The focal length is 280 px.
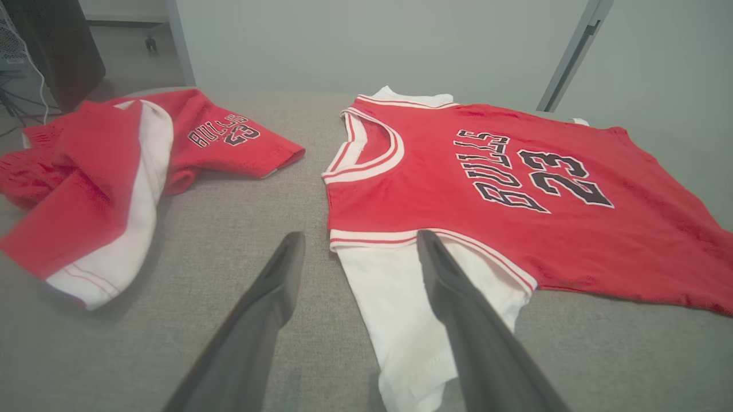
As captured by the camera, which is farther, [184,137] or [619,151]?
[619,151]

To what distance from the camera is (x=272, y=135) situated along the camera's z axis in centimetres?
28.6

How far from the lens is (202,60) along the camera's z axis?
70.4 cm

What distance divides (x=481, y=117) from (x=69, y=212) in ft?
1.487

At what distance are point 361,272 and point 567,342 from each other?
15.6 cm

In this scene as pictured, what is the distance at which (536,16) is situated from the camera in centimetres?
66.4

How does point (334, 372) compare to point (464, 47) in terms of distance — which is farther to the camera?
point (464, 47)

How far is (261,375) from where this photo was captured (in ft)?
0.217

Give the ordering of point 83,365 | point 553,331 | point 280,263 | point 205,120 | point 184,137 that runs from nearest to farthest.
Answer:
point 280,263
point 83,365
point 553,331
point 184,137
point 205,120

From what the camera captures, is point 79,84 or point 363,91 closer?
point 363,91

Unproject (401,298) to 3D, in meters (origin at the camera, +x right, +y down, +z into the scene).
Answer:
(0.024, 0.054, 0.193)

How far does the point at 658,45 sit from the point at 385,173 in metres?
0.995

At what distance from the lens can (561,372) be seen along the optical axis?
18.5 cm

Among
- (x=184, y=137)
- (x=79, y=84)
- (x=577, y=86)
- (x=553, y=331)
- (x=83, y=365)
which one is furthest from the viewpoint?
(x=79, y=84)

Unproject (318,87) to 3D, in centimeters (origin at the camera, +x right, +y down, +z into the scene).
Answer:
(-12.9, -35.8, 76.0)

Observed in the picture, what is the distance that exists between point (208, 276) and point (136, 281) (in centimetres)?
4.8

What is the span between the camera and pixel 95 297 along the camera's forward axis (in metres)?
0.154

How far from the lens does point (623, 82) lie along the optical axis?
0.780 metres

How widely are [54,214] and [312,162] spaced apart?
0.194 m

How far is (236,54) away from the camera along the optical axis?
2.286 feet

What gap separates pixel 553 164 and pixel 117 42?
9.309 ft

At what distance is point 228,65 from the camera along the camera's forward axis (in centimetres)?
71.5

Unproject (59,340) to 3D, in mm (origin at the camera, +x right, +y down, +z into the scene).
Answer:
(-187, 74, 161)
